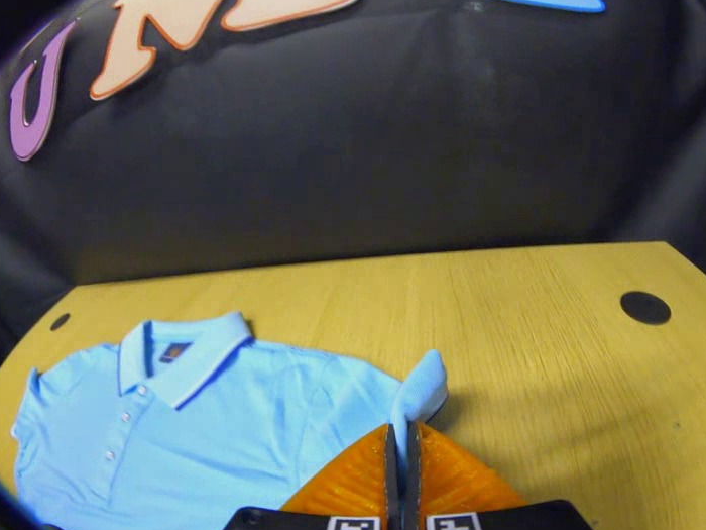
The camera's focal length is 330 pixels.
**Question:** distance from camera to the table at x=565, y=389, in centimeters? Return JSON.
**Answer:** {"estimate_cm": 16.8}

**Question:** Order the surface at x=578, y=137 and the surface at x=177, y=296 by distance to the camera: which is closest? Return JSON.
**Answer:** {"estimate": "surface at x=578, y=137"}

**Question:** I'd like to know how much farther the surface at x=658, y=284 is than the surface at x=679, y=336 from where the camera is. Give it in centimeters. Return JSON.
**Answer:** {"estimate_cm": 6.8}

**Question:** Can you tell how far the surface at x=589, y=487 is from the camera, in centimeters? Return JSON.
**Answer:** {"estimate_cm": 9.8}

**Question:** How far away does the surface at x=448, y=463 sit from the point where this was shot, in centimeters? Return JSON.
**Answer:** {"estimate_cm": 9.1}

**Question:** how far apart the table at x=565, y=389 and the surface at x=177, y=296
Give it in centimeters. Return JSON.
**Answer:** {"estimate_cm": 45.8}

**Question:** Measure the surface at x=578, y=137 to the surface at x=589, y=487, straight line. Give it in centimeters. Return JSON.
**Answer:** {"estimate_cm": 37.6}

